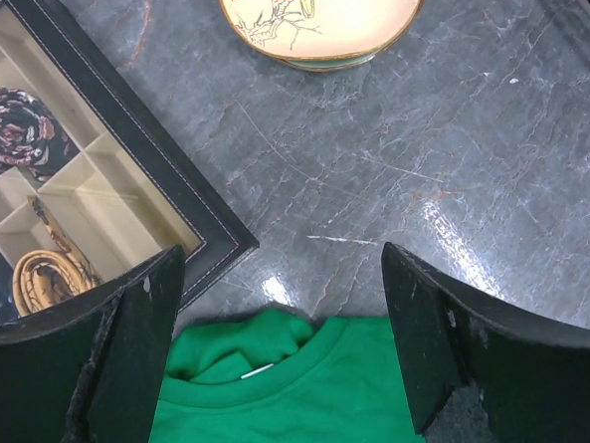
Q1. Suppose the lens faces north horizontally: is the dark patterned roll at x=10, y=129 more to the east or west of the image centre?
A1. west

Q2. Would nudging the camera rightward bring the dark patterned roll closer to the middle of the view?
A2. no

